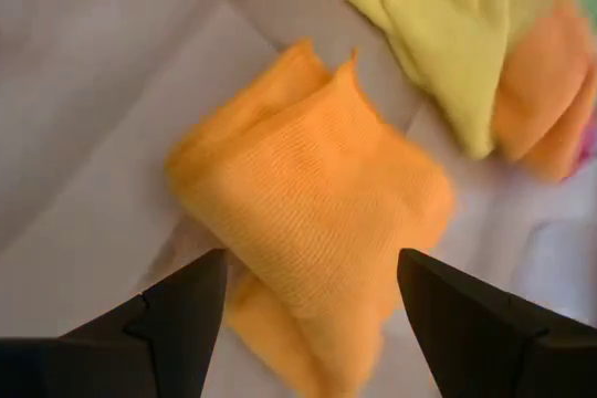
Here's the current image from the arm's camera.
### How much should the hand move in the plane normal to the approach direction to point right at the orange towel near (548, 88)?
right by 16.0 cm, then up by 4.3 cm

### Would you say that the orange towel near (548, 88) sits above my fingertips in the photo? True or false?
true

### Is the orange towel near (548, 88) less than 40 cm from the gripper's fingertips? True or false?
true

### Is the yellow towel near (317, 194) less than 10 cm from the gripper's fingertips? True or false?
true

